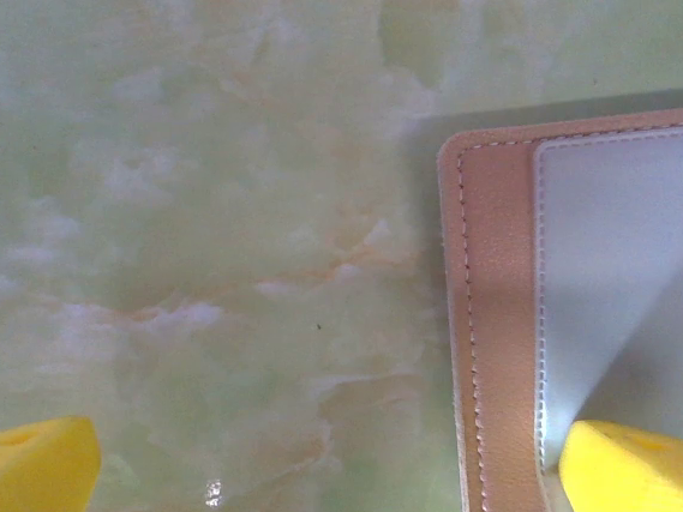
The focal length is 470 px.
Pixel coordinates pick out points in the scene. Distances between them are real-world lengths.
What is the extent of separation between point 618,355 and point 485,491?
0.125 ft

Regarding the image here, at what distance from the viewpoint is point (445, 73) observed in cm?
9.6

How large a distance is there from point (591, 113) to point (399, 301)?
0.177 feet

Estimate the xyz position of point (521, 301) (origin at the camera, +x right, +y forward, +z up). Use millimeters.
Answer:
(36, 94, -9)

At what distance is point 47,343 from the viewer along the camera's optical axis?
97 millimetres

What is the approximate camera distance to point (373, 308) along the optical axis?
97mm

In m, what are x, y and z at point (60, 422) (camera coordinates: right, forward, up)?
(-0.051, 0.083, -0.030)

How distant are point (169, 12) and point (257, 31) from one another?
1.9 centimetres

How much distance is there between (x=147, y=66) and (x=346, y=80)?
0.136 feet

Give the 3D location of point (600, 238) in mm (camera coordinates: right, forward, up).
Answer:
(50, 93, 3)

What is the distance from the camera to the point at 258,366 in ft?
0.317

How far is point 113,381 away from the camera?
9.7cm

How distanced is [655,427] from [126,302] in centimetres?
11.0

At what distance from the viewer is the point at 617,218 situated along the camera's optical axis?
0.304ft

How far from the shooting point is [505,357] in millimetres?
95

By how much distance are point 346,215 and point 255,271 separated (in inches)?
0.87

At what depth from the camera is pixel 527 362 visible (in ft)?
0.310

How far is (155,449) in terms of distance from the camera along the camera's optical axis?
0.318 feet
